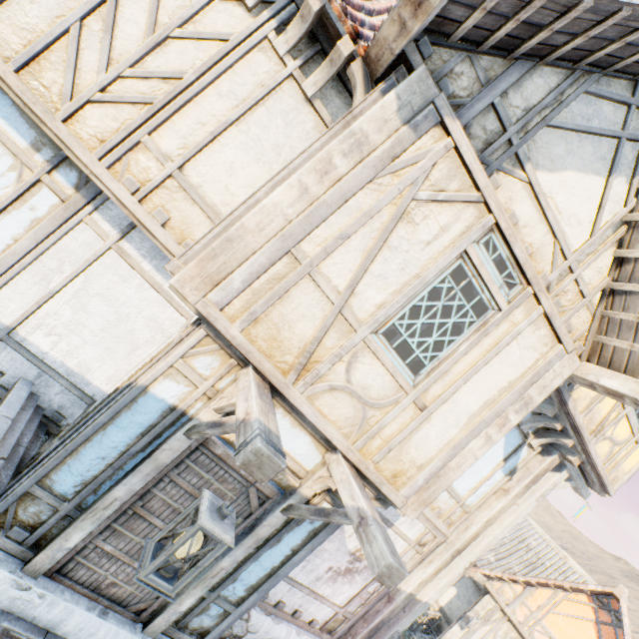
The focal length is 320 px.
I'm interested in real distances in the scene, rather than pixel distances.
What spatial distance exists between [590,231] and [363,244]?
3120 mm

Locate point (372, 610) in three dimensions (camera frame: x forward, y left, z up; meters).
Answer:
(6.25, -1.04, -5.69)

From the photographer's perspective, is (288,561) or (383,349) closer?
(383,349)

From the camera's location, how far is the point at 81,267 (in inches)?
161

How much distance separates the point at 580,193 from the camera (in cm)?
385

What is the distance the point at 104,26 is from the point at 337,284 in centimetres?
345

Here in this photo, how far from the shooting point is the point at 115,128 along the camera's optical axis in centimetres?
340

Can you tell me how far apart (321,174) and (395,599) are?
759 centimetres

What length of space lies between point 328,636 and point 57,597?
5103 millimetres

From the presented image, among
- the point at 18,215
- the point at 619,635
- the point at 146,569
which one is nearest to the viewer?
the point at 146,569

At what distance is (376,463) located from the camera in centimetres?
375

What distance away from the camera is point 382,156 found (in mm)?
2945

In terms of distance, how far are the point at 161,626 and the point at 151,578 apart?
8.63ft

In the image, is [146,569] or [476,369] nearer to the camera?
[146,569]

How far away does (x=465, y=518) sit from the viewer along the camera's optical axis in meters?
6.25

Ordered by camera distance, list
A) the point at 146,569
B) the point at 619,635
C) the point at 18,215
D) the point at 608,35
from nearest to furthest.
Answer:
the point at 146,569 → the point at 608,35 → the point at 18,215 → the point at 619,635

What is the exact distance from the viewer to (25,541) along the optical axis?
313 centimetres

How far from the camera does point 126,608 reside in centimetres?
354

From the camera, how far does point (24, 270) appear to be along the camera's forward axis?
397cm

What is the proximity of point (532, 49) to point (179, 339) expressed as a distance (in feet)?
14.9

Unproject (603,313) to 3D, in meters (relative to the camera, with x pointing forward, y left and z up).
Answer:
(4.27, -3.79, 0.09)

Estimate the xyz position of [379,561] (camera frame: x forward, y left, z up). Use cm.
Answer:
(244, -46, -185)
